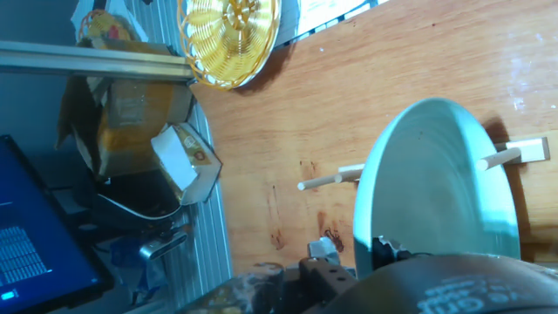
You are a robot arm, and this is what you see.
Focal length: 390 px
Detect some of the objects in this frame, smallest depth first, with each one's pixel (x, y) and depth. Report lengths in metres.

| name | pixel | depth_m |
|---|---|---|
| black computer monitor | [44, 266] | 0.574 |
| yellow wicker basket | [225, 44] | 0.593 |
| cardboard box | [191, 169] | 0.624 |
| cardboard box | [134, 112] | 0.626 |
| yellow wicker basket | [99, 23] | 0.825 |

